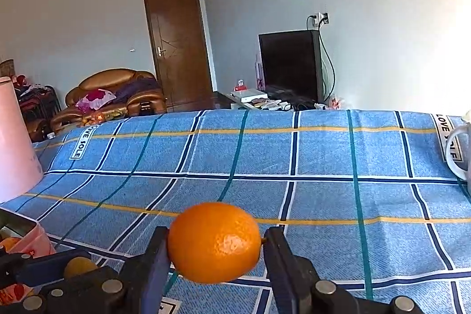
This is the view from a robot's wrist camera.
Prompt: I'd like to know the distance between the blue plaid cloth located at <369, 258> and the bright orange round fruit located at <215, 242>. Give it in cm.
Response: Approx. 16.3 cm.

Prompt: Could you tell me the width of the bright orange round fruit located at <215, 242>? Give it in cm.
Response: Approx. 3.8 cm.

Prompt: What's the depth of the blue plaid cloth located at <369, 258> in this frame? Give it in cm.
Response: Approx. 19.1 cm.

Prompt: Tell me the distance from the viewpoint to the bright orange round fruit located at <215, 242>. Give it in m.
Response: Approx. 0.101 m.

